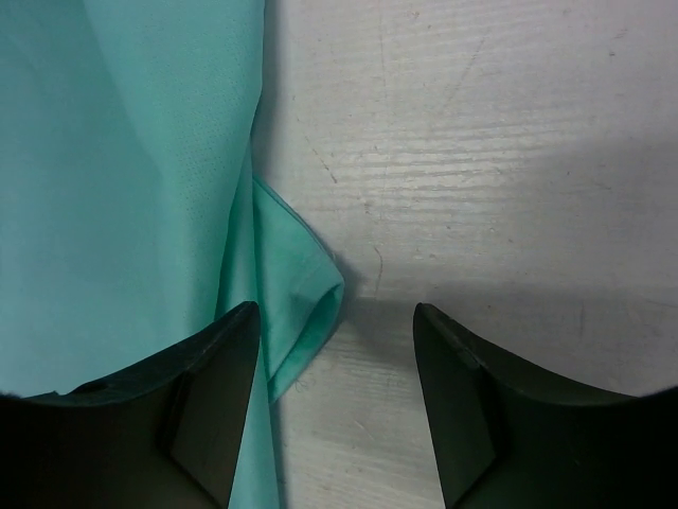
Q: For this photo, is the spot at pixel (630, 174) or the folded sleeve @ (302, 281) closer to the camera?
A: The spot at pixel (630, 174)
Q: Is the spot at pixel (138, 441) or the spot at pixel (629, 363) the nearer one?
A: The spot at pixel (138, 441)
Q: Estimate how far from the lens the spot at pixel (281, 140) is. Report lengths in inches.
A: Around 6.5 inches
